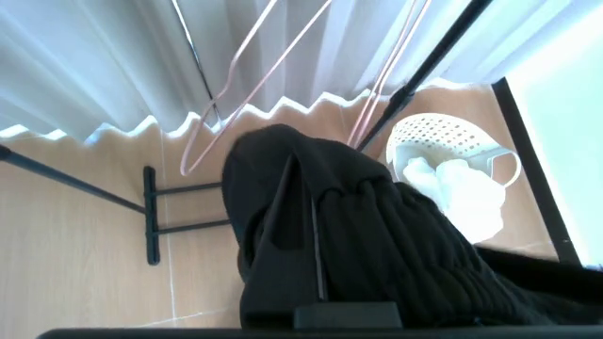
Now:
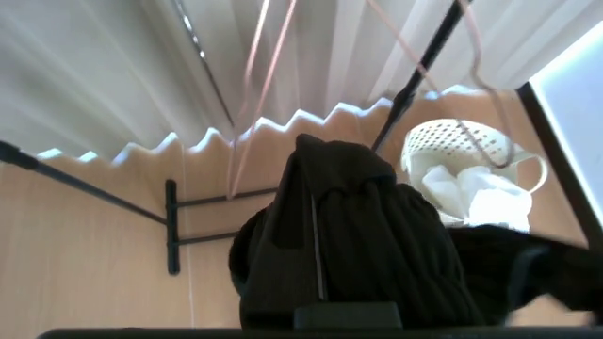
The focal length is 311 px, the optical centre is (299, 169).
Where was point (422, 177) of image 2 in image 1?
[403, 168]
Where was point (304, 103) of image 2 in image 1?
[289, 91]
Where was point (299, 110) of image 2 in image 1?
[283, 97]
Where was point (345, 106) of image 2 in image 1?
[330, 96]
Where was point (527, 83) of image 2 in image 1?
[503, 78]
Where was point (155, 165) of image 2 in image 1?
[132, 149]
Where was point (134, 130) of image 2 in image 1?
[110, 112]
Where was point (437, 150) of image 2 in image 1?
[418, 142]
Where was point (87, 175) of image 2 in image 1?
[56, 157]
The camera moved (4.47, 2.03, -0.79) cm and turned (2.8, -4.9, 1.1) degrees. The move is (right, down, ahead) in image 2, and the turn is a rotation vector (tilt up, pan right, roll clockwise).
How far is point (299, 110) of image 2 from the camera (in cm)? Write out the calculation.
In image 1: (283, 97)
Lens distortion: small
With the camera's turn undone = (283, 97) rotated by (-2.8, 4.9, -1.1) degrees = (308, 113)
Disparity in x = 308 - 299 = 9 px, too small to triangulate
Depth by eye ~ 142.4 cm
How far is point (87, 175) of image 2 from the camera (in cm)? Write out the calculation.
In image 1: (56, 157)
Lens distortion: small
With the camera's turn undone = (56, 157) rotated by (-2.8, 4.9, -1.1) degrees = (96, 177)
Disparity in x = 96 - 87 = 9 px, too small to triangulate
Depth by eye ~ 136.9 cm
